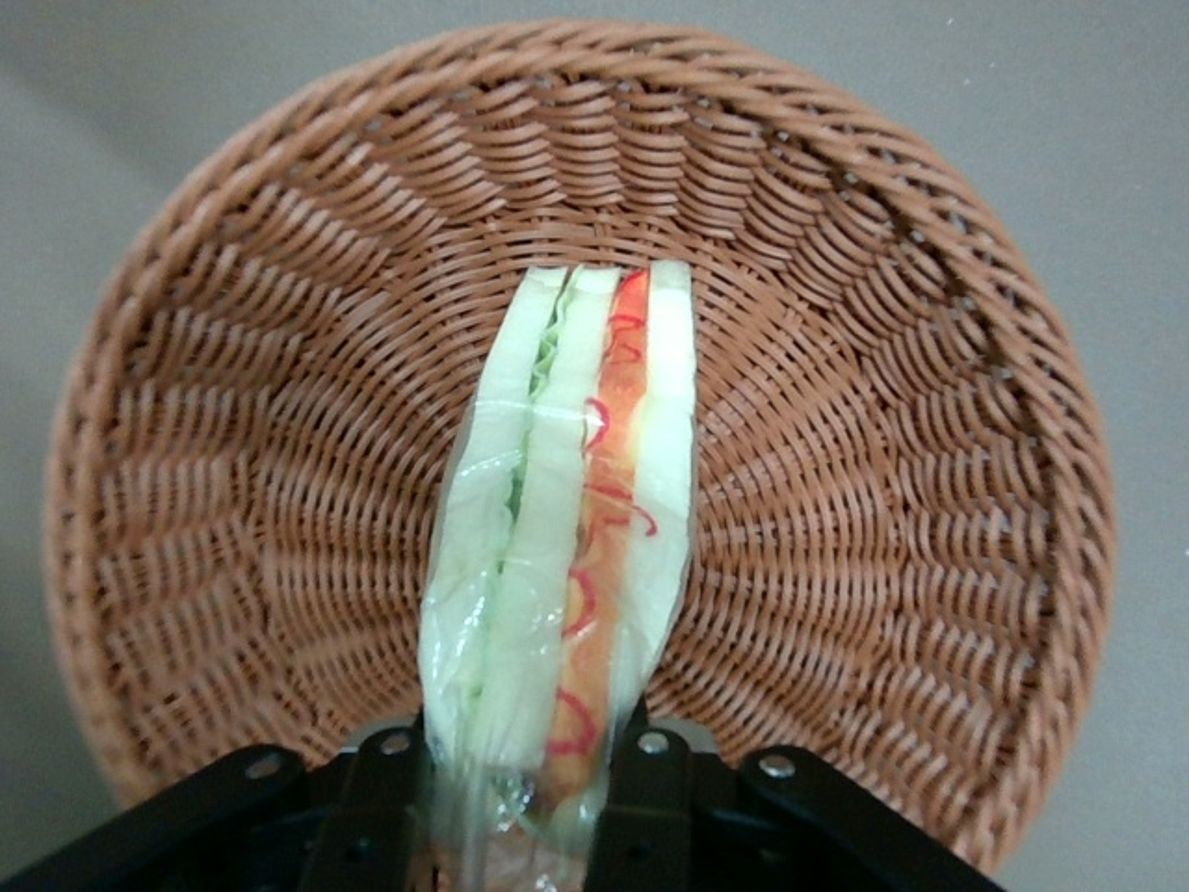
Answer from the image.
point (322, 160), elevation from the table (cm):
5.2
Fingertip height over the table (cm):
9.2
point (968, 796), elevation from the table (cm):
5.2
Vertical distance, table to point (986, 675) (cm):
4.3
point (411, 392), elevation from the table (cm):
1.6
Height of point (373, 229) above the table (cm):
2.7
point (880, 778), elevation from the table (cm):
3.3
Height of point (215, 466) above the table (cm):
2.2
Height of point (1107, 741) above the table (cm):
0.0
